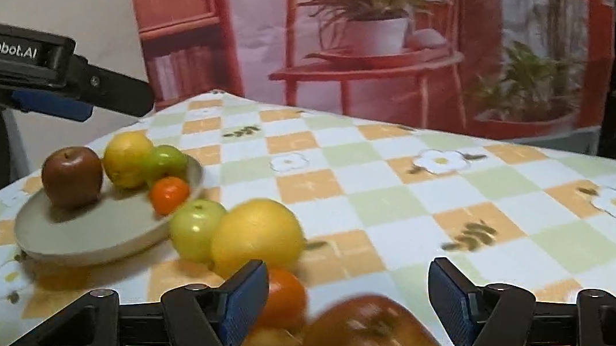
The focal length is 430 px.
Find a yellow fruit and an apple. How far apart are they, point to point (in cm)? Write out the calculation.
Yellow fruit: pixel (260, 229), depth ~ 25.7 cm
Apple: pixel (71, 172), depth ~ 34.9 cm
Difference across the image ~ 21.1 cm
Depth difference = 34.9 - 25.7 = 9.2 cm
Distance = sqrt(difference across the image**2 + depth difference**2) = sqrt(21.1**2 + 9.2**2) = 23.0 cm
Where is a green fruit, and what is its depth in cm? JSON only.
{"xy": [164, 159], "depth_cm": 37.7}
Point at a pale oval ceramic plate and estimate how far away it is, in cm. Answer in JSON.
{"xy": [119, 226], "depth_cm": 34.1}
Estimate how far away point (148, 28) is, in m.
0.823
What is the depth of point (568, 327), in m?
0.083
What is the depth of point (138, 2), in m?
0.795
